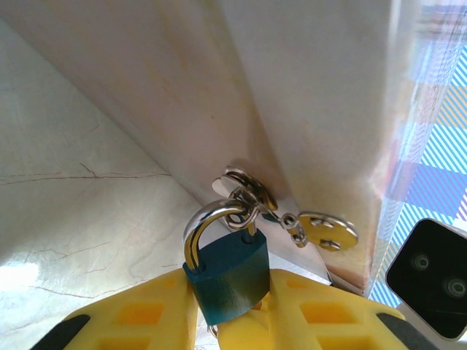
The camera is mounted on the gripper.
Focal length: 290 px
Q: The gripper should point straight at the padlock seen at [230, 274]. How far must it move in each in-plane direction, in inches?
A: left 0.0 inches; up 0.5 inches
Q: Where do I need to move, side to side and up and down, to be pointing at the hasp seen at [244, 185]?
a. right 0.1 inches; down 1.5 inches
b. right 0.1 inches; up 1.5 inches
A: b
